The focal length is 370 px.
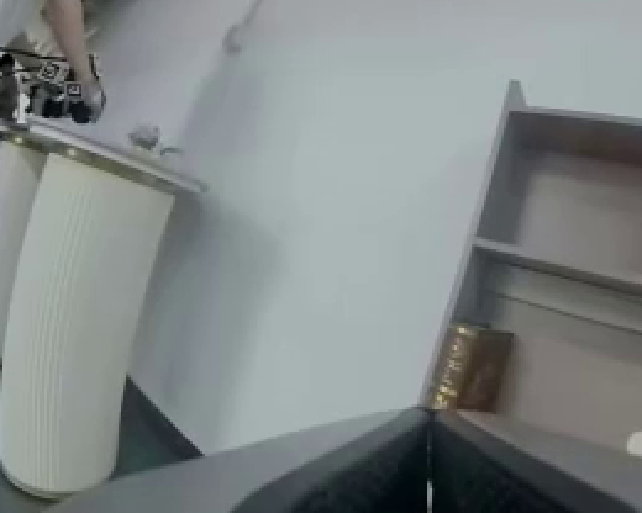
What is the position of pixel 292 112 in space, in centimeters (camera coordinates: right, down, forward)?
(-8.7, -38.9, 98.9)

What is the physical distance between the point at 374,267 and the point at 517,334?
1.001 feet

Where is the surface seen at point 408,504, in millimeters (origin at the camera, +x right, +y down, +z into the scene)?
(22, 73, 97)

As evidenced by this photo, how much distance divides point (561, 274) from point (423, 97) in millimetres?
489

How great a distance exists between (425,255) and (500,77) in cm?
39.5

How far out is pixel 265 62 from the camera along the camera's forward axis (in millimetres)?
1140

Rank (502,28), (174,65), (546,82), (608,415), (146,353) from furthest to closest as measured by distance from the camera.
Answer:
(174,65) > (146,353) > (502,28) > (546,82) > (608,415)

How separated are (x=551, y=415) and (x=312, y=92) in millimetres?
923

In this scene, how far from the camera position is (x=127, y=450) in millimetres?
1005

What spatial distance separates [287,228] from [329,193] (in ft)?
0.446

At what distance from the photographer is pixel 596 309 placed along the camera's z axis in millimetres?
445

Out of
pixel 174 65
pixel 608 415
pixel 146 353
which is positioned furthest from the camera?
pixel 174 65

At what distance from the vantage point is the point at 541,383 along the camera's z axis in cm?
48.4

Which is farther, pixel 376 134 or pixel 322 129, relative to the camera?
pixel 322 129

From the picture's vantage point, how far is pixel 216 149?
1179 mm

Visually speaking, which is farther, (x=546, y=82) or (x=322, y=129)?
(x=322, y=129)

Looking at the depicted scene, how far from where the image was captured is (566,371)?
18.27 inches

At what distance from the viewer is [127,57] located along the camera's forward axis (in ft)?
7.006

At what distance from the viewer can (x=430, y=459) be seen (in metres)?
0.103

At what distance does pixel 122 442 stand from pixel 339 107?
3.641 ft

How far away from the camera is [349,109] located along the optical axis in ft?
2.829

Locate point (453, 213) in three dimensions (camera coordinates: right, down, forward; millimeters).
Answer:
(238, -79, 647)

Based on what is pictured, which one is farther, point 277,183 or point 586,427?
point 277,183
